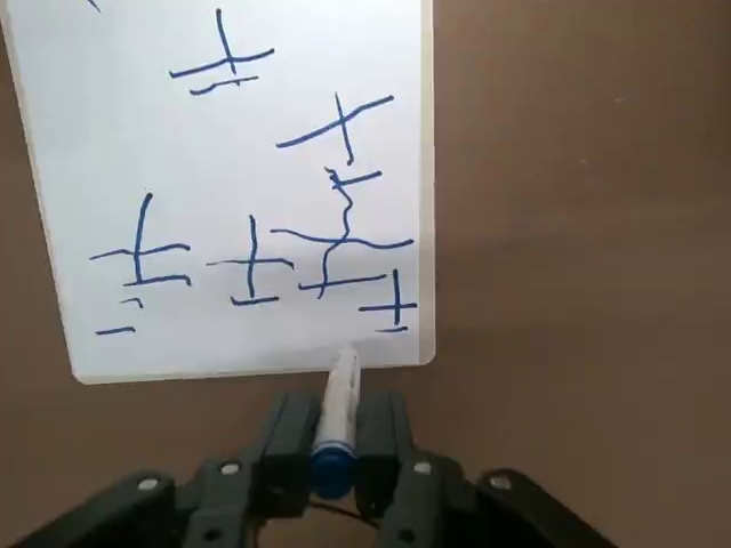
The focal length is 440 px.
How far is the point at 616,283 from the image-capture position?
0.909 feet

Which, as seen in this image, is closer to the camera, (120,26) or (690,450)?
(120,26)

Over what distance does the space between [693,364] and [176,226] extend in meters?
0.34

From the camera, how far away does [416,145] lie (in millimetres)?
251

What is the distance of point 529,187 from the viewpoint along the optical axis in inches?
10.26

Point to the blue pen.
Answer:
(339, 400)

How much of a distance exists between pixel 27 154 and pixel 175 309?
11.5cm

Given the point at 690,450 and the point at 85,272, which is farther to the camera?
the point at 690,450

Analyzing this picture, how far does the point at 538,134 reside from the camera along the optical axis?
254 mm

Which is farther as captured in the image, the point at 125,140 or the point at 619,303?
the point at 619,303

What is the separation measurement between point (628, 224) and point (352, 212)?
0.17m

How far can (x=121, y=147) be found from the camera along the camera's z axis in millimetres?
242

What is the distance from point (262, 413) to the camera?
0.926 feet

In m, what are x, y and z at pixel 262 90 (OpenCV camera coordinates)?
(-0.058, -0.102, 0.239)

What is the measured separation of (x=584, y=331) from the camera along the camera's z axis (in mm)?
283

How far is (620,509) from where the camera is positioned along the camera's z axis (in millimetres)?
315

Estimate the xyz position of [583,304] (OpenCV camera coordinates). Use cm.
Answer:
(13.6, 1.6, 27.9)

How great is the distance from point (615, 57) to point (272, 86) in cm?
19.3
